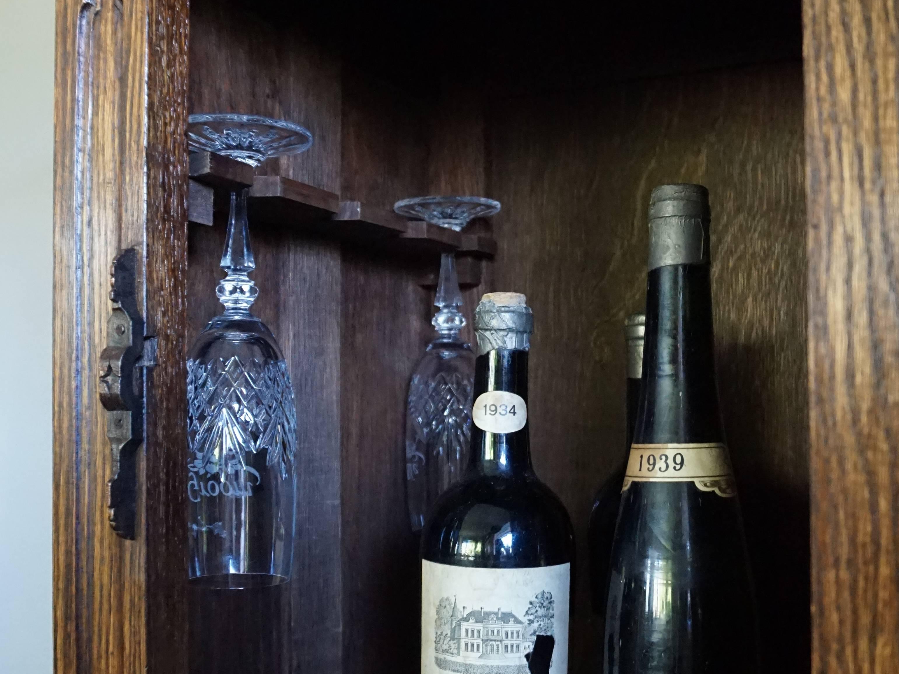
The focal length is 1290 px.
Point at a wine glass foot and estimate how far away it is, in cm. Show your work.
Pixel: (245, 136)
Edges: (188, 133), (312, 141)
Size in pixels = √((312 - 188)² + (141 - 133)²) = 124 px
Physical size ≈ 5.5 cm
Depth = focal length · physical size / size in pixels = 1290 · 5.5 / 124 = 57.2 cm
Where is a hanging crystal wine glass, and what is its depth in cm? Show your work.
Pixel: (239, 393)
Edges: (239, 588), (242, 114)
Size in pixels = √((242 - 239)² + (588 - 114)²) = 474 px
Physical size ≈ 21.0 cm
Depth = focal length · physical size / size in pixels = 1290 · 21.0 / 474 = 57.2 cm
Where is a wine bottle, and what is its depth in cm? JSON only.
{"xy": [676, 637], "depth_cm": 57.2}
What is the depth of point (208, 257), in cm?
60.4
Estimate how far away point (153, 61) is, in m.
0.519
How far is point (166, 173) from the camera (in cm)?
52.3
